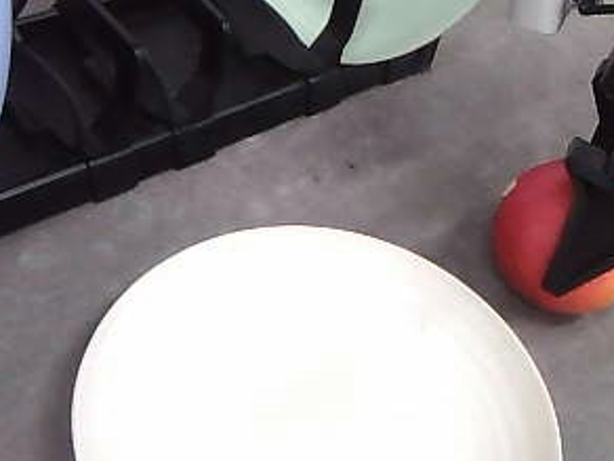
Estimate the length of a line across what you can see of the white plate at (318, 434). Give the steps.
Actual size ~ 20.3 cm
Opposite edges: (74, 444), (558, 444)
Apparent size = 558 - 74 = 484 px
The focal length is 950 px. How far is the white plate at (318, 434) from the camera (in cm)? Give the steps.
Depth = focal length * actual size / apparent size = 950 * 20.3 / 484 = 39.8 cm
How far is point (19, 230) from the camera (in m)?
0.45
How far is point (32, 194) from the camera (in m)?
0.44
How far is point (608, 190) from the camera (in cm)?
43.0
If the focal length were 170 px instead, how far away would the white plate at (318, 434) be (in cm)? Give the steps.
Depth = focal length * actual size / apparent size = 170 * 20.3 / 484 = 7.1 cm
